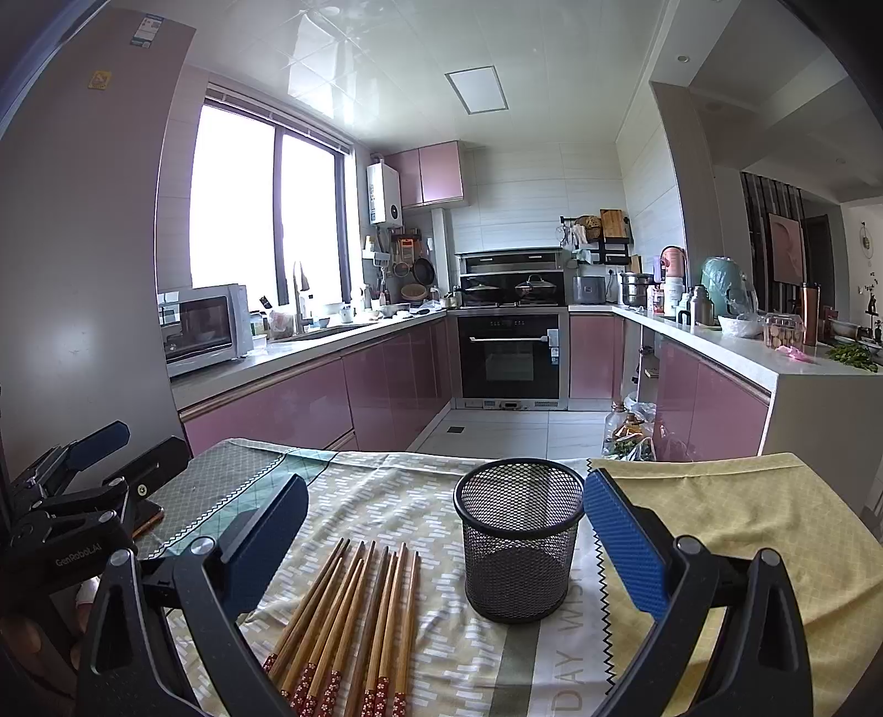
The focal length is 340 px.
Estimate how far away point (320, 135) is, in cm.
180.7
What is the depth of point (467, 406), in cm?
271.3
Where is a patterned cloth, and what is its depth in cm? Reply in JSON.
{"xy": [387, 497], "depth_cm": 37.5}
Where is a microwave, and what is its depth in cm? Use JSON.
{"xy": [205, 326], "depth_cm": 84.9}
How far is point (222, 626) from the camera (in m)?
0.040
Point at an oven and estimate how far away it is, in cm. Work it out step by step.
Position in the image: (511, 359)
Edge pixels: (454, 359), (567, 357)
Size in the image = sqrt((567 - 454)**2 + (359 - 357)**2) = 113 px
Real size ~ 85.6 cm
Distance from the camera = focal length * real size / size in the image = 340 * 85.6 / 113 = 257.6 cm
